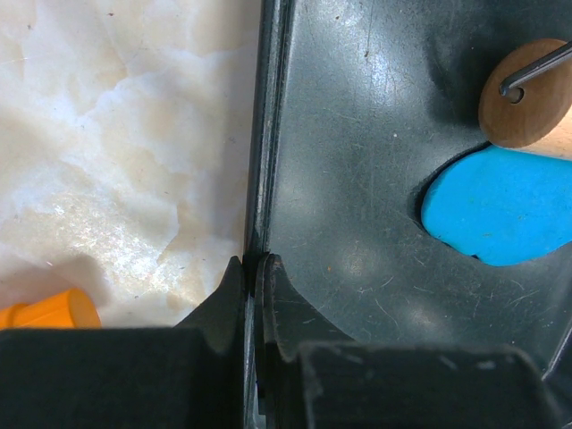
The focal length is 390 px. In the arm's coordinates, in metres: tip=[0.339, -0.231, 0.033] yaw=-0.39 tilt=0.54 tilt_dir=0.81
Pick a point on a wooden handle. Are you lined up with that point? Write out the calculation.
Wooden handle: at (566, 122)
Spot straight below the gripper: (249, 244)
Error right in the picture ≈ 0.104 m
Error up in the picture ≈ 0.054 m
Picture right, in the arm's axes = (cos(yaw), sin(yaw)) = (cos(-0.39), sin(-0.39)) = (0.925, -0.380)
Picture up, in the arm's axes = (-sin(yaw), cos(yaw)) = (0.380, 0.925)
Move = error right * picture right + error up * picture up = 0.104 * (0.925, -0.380) + 0.054 * (0.380, 0.925) = (0.117, 0.010) m
New position = tip + move = (0.339, -0.231) + (0.117, 0.010) = (0.456, -0.221) m
Length of the move = sqrt(0.117^2 + 0.010^2) = 0.117 m
Lined up (within 0.02 m)? 0.117 >= 0.02, so no
